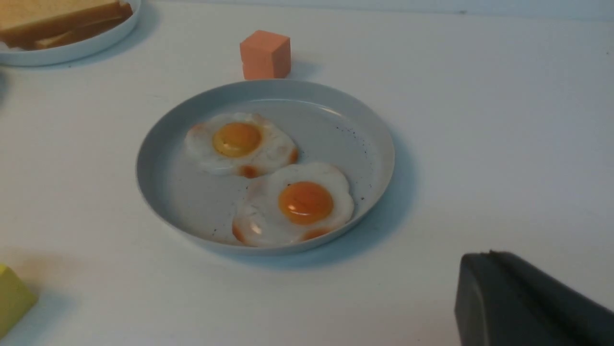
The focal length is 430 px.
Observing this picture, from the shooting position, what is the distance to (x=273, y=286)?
0.261 m

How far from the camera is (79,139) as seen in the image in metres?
0.358

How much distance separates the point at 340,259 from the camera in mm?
275

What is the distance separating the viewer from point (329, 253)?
0.912ft

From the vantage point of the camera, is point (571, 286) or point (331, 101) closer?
point (571, 286)

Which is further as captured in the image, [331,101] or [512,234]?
[331,101]

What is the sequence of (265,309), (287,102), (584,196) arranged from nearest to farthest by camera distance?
(265,309) → (584,196) → (287,102)

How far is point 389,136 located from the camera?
1.083 ft

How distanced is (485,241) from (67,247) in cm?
27.0

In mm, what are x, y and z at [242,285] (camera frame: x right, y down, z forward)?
(-44, 62, 261)

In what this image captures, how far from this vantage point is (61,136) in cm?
36.1

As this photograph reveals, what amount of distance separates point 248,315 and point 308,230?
0.065 metres

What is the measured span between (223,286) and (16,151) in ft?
0.723

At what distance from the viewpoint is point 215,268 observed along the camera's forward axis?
0.270m

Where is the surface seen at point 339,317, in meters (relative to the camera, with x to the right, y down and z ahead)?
(0.013, 0.077, 0.247)

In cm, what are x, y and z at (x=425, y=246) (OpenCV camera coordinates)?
(7.1, 4.2, 28.2)

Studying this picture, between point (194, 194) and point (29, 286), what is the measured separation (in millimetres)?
111

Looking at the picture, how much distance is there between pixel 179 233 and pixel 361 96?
209mm

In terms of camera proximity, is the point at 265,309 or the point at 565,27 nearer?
the point at 265,309

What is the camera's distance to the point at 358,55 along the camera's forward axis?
0.458 metres

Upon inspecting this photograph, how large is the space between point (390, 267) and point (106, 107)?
28.7 cm

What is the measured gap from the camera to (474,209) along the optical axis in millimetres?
304

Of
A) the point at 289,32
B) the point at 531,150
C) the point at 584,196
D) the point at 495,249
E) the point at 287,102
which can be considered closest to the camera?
the point at 495,249
